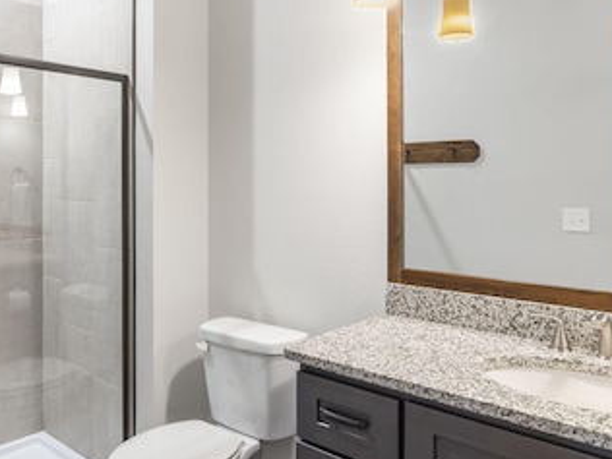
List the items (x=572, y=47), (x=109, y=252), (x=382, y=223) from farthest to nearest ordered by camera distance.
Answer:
(x=109, y=252)
(x=382, y=223)
(x=572, y=47)

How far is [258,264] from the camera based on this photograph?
2.37m

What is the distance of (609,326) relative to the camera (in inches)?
63.3

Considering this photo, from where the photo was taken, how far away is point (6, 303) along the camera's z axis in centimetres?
225

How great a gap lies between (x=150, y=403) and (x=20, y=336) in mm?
592

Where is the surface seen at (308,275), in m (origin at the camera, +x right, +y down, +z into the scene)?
(0.00, 0.16, 2.24)

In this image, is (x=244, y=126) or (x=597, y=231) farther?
(x=244, y=126)

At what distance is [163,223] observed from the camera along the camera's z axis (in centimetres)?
236

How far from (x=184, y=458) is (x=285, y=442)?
1.87 feet

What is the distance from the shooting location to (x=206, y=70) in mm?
2464

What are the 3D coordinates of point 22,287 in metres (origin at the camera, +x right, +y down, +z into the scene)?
(-1.14, 0.23, 2.30)

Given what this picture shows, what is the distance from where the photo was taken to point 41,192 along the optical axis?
2.28 meters

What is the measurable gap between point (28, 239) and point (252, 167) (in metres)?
0.95

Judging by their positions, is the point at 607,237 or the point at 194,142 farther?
the point at 194,142

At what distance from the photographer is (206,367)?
2226mm

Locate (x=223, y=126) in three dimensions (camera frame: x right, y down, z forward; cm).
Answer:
(-35, -43, 243)

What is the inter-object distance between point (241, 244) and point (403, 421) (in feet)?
3.84

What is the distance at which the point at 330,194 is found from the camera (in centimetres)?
215

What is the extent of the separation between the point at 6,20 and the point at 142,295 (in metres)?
1.50

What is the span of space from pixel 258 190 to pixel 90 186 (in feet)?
2.31

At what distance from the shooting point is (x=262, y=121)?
2.30 metres

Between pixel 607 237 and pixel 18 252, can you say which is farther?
pixel 18 252

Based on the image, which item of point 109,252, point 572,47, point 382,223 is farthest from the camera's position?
point 109,252
